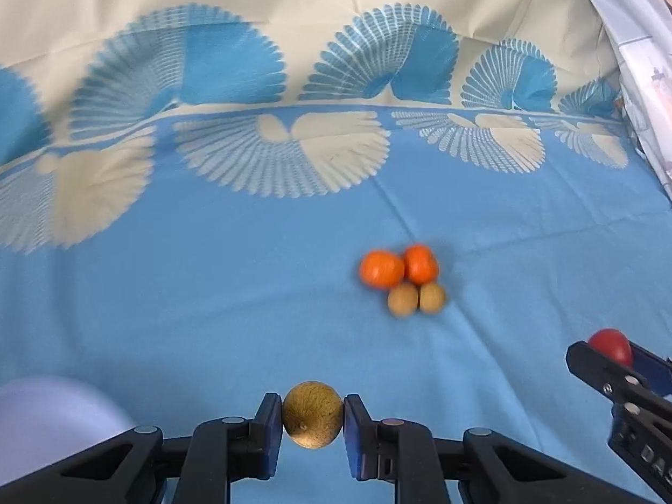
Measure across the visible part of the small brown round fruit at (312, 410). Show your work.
Real span ≈ 2.3 cm
Edge pixels: (312, 381), (312, 448)
Apparent span = 448 − 381 = 67 px
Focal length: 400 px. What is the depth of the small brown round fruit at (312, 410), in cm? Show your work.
Depth = focal length × real span / apparent span = 400 × 2.3 / 67 = 13.7 cm
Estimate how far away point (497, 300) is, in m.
0.346
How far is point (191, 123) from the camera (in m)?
0.392
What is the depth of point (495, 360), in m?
0.309
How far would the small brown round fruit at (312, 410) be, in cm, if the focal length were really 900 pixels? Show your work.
Depth = focal length × real span / apparent span = 900 × 2.3 / 67 = 30.9 cm
